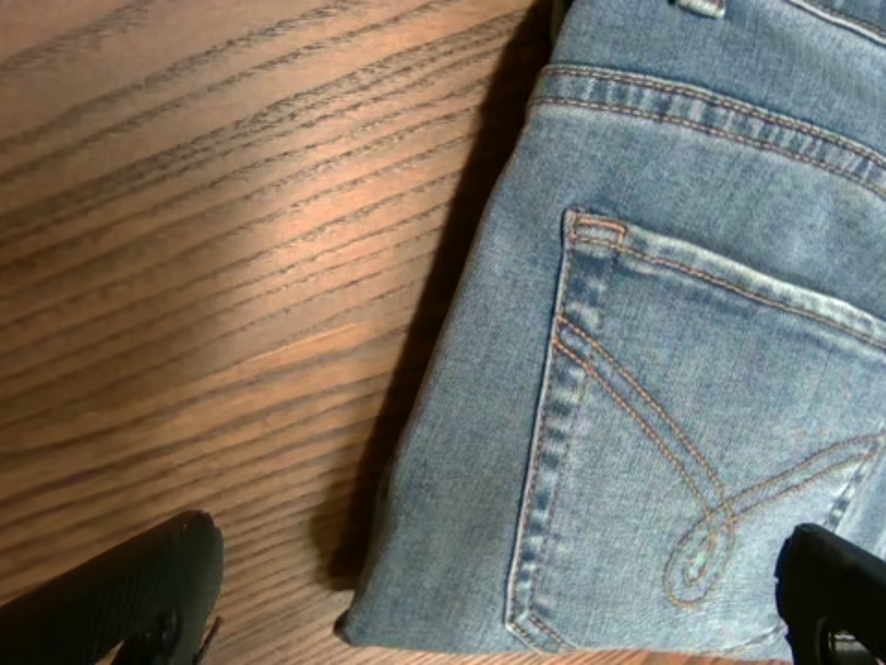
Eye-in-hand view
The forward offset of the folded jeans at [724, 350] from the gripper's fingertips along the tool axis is 8.1 centimeters.
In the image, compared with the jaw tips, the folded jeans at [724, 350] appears higher.
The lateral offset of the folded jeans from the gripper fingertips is 6.4 centimeters to the right.
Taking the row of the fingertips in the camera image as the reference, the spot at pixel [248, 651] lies below it.
